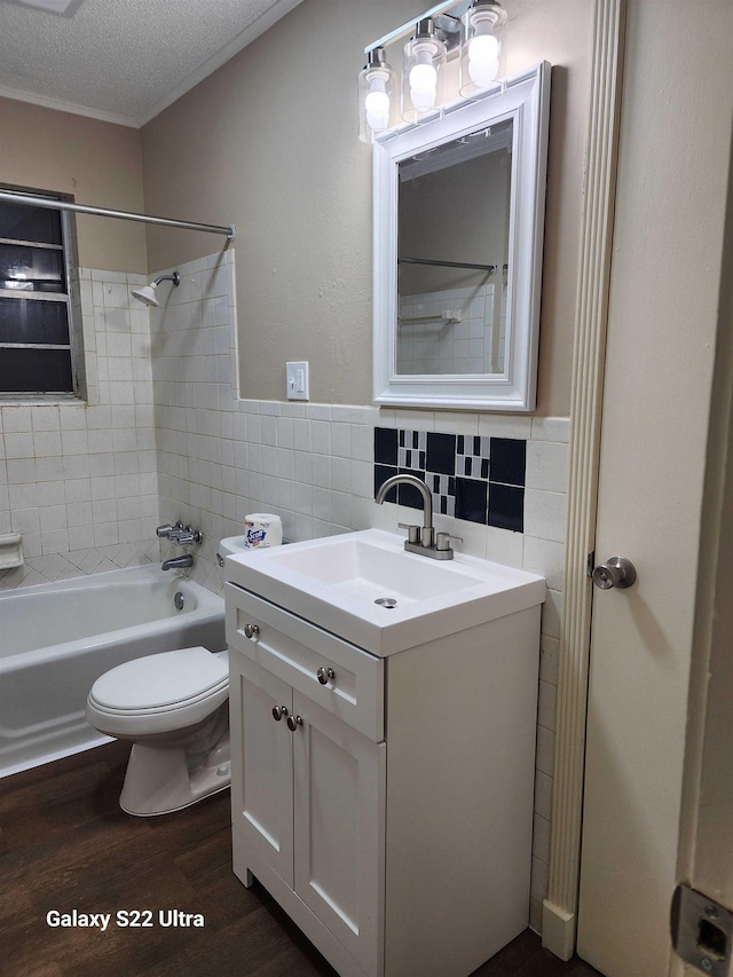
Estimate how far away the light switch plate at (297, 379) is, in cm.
212.5
